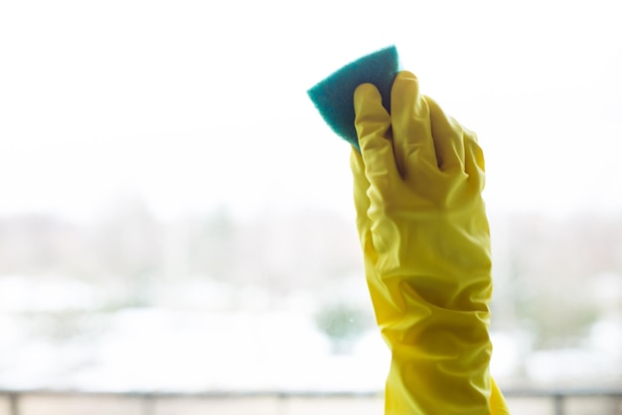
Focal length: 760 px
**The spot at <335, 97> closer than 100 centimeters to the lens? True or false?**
True

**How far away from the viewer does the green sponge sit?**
Approximately 47.2 centimeters

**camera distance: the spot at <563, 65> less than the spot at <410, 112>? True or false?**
False

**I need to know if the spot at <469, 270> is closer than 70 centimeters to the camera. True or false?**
True

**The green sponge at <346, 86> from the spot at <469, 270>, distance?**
Approximately 13.6 centimeters

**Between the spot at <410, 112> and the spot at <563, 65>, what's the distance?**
Approximately 23.6 centimeters

